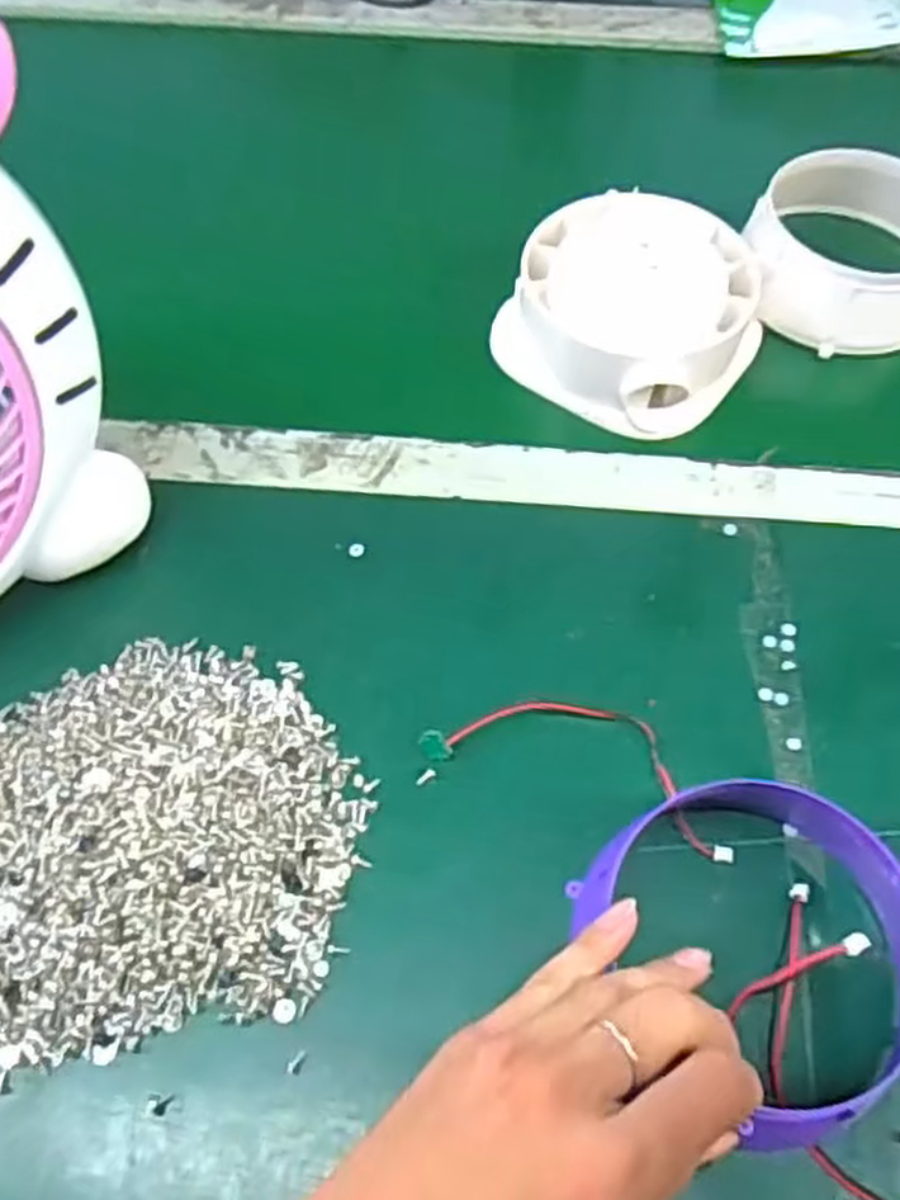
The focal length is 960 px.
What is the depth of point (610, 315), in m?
0.522
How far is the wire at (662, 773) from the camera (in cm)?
42.1
